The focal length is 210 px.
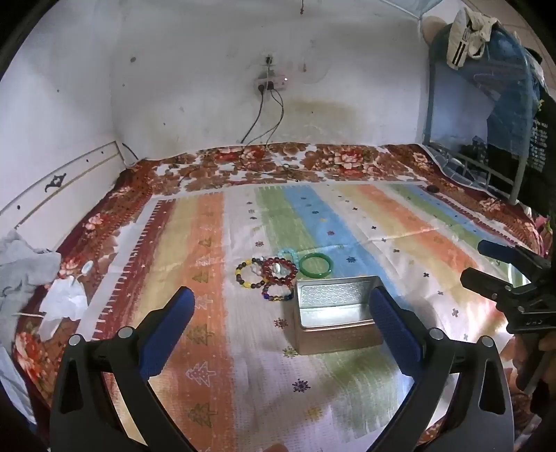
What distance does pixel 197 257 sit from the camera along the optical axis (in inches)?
18.18

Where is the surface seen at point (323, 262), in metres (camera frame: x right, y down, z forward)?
(0.091, 0.072, 0.458)

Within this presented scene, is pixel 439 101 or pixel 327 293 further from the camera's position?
pixel 439 101

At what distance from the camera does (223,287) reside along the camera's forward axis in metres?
0.386

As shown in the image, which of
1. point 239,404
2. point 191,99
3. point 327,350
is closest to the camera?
point 239,404

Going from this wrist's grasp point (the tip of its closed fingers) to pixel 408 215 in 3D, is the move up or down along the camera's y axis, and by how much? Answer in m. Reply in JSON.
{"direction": "up", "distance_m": 0.084}

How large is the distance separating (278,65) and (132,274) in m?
1.197

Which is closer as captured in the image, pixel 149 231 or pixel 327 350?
pixel 327 350

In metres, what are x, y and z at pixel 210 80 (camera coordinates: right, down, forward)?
(-0.395, -0.828, 0.921)

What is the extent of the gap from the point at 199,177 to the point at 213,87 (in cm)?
54.9

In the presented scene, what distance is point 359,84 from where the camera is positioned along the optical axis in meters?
1.039

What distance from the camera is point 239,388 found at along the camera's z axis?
0.712ft

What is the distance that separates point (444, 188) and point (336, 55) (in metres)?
0.990

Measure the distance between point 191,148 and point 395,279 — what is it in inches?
47.41

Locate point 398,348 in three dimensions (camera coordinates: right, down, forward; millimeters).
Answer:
(50, 51, 71)

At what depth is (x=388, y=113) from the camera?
1157 millimetres

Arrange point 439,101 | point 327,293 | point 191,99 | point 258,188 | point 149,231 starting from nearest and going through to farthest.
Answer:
point 327,293 < point 149,231 < point 258,188 < point 191,99 < point 439,101

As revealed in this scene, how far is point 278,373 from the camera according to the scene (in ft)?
0.799

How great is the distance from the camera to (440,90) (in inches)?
39.49

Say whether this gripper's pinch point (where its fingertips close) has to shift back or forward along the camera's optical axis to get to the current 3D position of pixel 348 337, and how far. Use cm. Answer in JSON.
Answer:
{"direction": "forward", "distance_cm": 12.9}

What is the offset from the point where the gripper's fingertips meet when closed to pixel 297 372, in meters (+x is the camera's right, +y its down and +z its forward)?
(0.022, 0.162, 0.116)

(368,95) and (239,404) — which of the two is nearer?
(239,404)

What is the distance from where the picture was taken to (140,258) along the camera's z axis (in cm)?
44.6

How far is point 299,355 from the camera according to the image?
274mm

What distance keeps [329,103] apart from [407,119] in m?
0.621

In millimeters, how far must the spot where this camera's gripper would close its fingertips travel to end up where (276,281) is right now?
287

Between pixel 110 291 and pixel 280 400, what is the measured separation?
398mm
